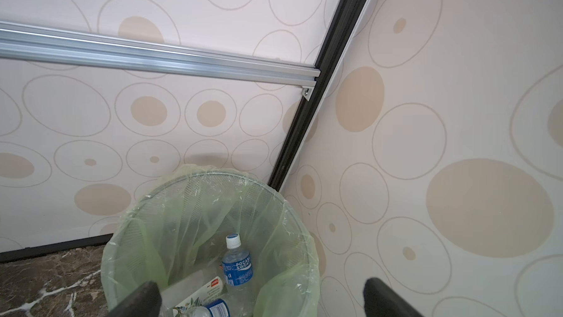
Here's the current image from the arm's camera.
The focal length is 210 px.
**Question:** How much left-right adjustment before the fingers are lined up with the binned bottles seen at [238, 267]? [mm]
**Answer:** Looks like 46 mm to the left.

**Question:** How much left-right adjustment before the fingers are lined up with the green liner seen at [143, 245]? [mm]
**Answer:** Looks like 168 mm to the left.

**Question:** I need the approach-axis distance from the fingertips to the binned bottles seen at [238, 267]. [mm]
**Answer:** Approximately 247 mm.

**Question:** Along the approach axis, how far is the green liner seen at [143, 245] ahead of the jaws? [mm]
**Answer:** Roughly 166 mm.

